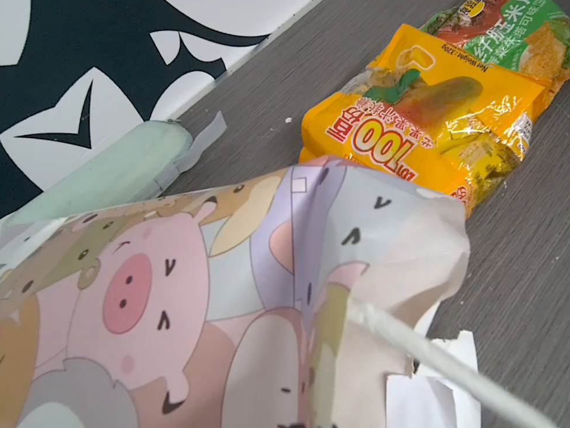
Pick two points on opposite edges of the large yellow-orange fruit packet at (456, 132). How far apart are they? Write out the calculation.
Real size ≈ 14.7 cm
Edges: (342, 88), (523, 158)
Size in the image = √((523 − 342)² + (158 − 88)²) = 194 px
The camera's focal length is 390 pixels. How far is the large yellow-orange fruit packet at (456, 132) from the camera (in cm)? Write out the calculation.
Distance = focal length × real size ÷ size in the image = 390 × 14.7 ÷ 194 = 29.6 cm
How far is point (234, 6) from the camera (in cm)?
45.8
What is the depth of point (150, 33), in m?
0.405
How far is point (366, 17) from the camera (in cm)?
46.7
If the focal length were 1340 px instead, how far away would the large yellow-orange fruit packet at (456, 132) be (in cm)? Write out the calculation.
Distance = focal length × real size ÷ size in the image = 1340 × 14.7 ÷ 194 = 101.5 cm
